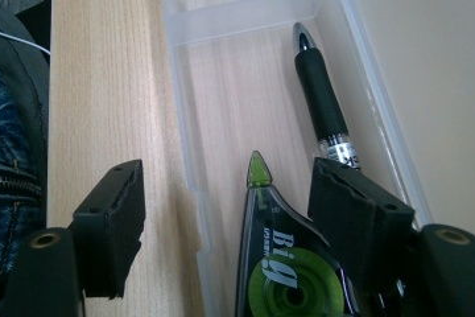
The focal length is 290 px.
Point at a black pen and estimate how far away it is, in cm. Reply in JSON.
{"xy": [327, 122], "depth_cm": 11.2}
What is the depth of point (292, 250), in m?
0.09
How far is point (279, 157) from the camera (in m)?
0.12
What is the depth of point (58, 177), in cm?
12.9
